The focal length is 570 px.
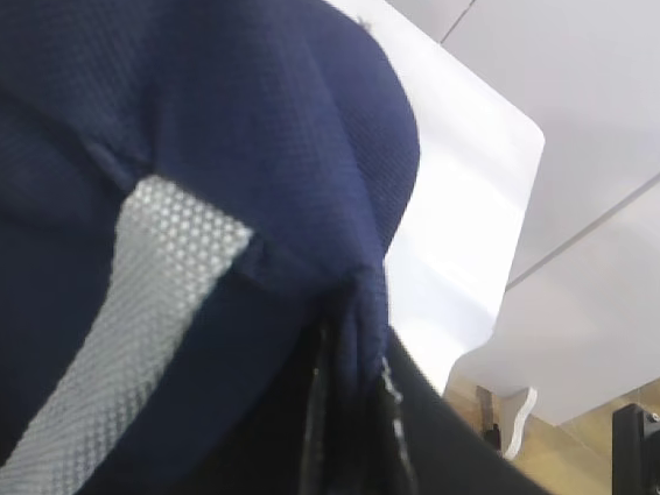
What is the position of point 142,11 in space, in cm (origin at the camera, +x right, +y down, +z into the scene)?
(-3.1, -3.9, 9.3)

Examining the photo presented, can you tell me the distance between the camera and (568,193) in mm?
1020

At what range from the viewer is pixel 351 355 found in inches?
3.82

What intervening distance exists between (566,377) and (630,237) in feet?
1.630

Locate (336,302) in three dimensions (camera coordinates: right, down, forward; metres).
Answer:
(0.001, 0.010, 0.101)

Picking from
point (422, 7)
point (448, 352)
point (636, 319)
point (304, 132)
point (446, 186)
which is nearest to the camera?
point (304, 132)

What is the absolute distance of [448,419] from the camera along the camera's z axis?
0.273ft

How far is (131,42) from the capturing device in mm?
94

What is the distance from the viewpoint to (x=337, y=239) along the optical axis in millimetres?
98

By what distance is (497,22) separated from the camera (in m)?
0.865

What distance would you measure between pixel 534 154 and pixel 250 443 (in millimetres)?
709

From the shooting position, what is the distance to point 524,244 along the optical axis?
1130mm

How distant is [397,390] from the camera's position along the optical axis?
0.091 meters

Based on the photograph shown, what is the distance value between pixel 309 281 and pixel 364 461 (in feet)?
0.100

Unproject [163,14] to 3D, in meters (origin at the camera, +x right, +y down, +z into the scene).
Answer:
(-0.027, -0.039, 0.094)

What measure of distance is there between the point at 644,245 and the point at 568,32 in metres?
0.440

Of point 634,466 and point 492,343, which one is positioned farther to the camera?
point 492,343

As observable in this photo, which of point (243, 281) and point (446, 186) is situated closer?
point (243, 281)

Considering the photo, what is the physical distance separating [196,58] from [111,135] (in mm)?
20

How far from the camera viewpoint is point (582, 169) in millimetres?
979

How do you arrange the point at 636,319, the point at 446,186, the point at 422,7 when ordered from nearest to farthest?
the point at 446,186 < the point at 422,7 < the point at 636,319

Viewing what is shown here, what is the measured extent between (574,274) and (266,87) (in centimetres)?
116.9

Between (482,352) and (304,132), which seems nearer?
(304,132)
